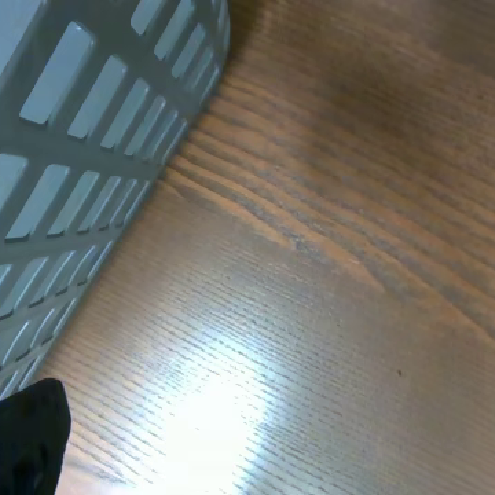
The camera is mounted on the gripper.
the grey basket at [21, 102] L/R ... left
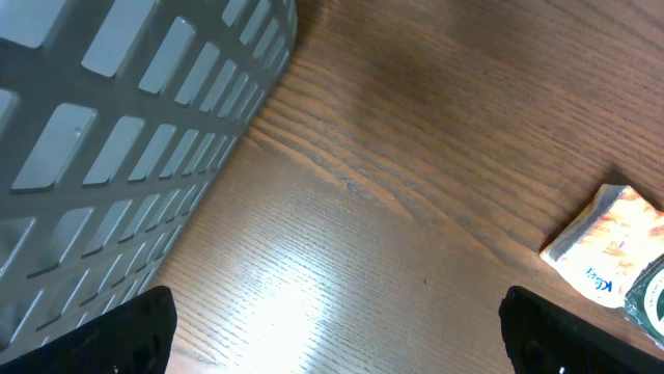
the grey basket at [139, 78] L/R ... left
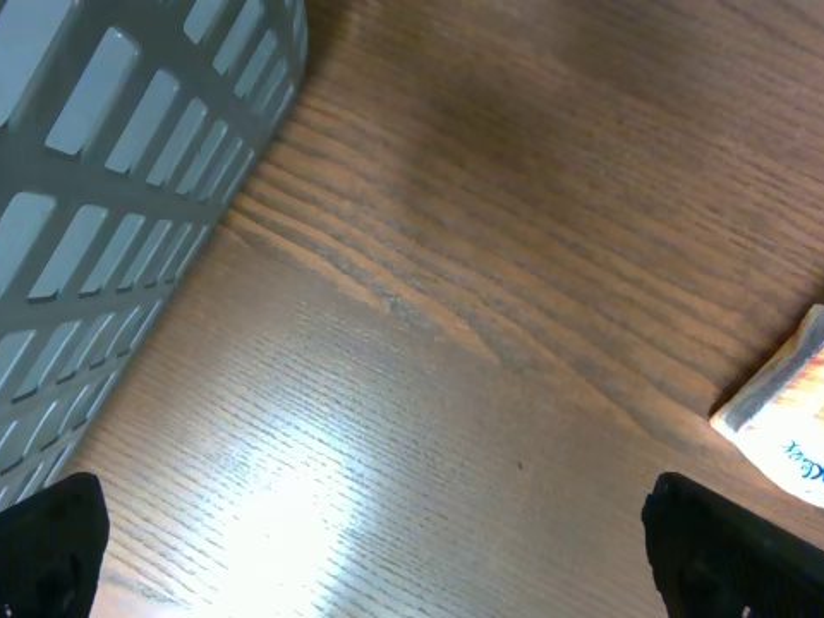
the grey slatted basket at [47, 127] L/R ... left
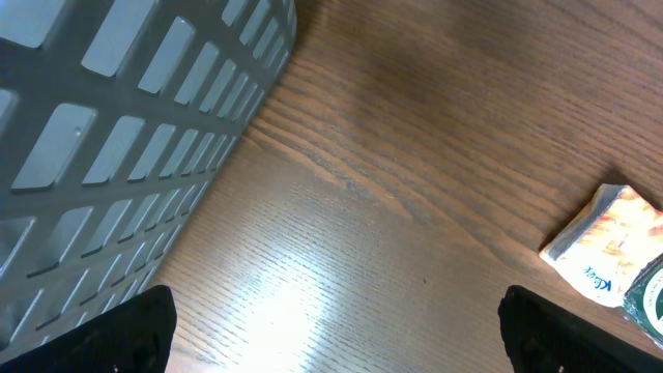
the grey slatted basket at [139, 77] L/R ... left
